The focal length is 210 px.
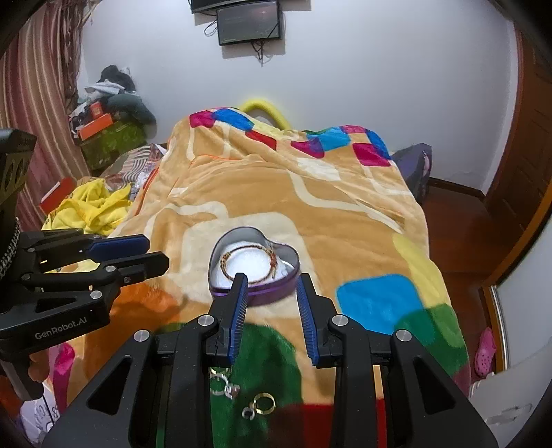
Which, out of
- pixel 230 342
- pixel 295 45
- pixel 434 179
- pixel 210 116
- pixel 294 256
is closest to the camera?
pixel 230 342

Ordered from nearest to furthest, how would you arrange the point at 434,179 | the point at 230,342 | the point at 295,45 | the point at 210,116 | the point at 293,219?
the point at 230,342, the point at 293,219, the point at 210,116, the point at 295,45, the point at 434,179

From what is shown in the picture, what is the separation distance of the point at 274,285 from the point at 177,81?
165.9 centimetres

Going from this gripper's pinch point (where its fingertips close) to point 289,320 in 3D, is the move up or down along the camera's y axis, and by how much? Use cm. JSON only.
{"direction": "down", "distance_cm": 5.6}

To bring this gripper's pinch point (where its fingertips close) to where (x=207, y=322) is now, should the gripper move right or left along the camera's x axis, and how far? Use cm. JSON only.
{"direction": "left", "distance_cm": 2.5}

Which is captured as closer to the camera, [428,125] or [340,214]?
[340,214]

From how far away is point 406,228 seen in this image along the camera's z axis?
408 millimetres

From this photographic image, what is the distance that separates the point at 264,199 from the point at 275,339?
213 millimetres

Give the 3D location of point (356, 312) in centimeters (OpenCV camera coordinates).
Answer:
(9.1, 8.9, 19.7)

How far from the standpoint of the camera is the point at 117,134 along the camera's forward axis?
1.211m

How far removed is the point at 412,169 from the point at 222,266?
132.9 cm

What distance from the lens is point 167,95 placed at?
1.286 m

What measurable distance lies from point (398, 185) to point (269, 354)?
21.59 inches

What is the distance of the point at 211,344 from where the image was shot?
6.8cm

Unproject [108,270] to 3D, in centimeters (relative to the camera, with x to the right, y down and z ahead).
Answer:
(-9.6, 2.6, 10.0)

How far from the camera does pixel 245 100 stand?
4.161ft

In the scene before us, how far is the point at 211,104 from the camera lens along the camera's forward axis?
1.319 m

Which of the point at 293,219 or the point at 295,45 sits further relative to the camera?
the point at 295,45

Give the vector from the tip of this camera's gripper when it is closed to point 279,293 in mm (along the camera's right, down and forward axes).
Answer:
(10, 32, 85)

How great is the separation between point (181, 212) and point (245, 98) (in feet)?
4.129

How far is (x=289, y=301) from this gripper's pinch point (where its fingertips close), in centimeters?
10.1

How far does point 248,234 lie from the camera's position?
0.266m

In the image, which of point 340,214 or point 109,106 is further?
point 109,106

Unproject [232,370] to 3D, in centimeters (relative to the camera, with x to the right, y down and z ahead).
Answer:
(-3.4, 13.0, 16.1)

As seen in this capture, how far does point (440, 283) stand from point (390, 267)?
96 millimetres

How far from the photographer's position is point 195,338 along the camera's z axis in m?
0.066

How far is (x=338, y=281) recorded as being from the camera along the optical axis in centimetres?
23.1
